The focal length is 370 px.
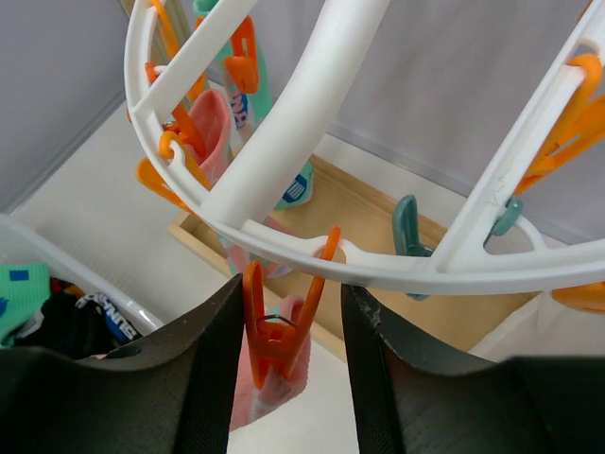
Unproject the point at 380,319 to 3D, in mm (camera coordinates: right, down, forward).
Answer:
(21, 24, 98)

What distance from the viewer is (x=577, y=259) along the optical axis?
0.101 metres

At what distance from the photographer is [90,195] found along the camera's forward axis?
647 millimetres

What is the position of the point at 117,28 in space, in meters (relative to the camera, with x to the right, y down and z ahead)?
(-0.361, -0.393, 0.715)

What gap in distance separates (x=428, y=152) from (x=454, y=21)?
23.6cm

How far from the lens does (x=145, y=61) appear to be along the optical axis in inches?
6.93

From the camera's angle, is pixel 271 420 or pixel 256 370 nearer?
pixel 256 370

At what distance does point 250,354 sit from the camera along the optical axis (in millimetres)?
139

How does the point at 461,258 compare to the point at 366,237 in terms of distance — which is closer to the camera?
the point at 461,258

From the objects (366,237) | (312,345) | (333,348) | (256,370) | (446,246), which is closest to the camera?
(446,246)

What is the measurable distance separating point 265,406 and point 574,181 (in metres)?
0.567

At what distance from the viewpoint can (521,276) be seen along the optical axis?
0.097 m

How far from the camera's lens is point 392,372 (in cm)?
6.9

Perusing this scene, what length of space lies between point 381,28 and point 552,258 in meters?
0.476

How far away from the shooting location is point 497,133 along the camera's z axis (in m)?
0.526

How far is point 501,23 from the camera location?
40.3 centimetres

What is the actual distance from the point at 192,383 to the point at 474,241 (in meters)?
0.085

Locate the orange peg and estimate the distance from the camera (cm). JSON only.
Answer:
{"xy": [280, 331], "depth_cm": 13.8}
